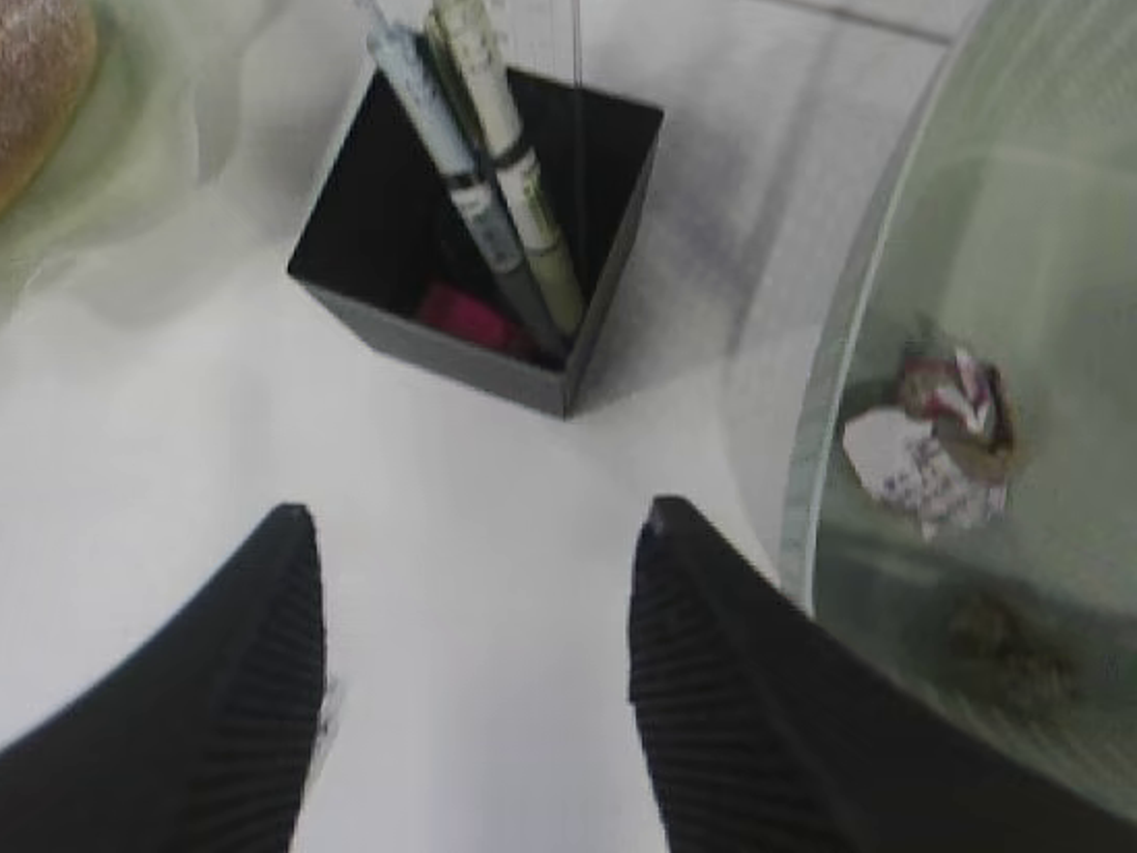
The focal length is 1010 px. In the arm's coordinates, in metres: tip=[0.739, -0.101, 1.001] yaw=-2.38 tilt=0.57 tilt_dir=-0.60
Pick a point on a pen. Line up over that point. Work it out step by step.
Pen: pixel (394, 46)
Going straight down, the gripper lands at: (542, 474)
Offset right in the picture ≈ -0.029 m
Offset up in the picture ≈ 0.104 m
Picture right, in the arm's axes = (cos(yaw), sin(yaw)) = (cos(-2.38), sin(-2.38)) = (-0.724, -0.690)
Picture up, in the arm's axes = (-sin(yaw), cos(yaw)) = (0.690, -0.724)
Move = offset right × picture right + offset up × picture up = -0.029 × (-0.724, -0.690) + 0.104 × (0.690, -0.724) = (0.093, -0.055) m
Goal = tip + move = (0.739, -0.101) + (0.093, -0.055) = (0.832, -0.156) m
Distance to move = √(0.093² + (-0.055)²) = 0.108 m
Lined up to begin with (within 0.02 m)? 0.108 ≥ 0.02, so no
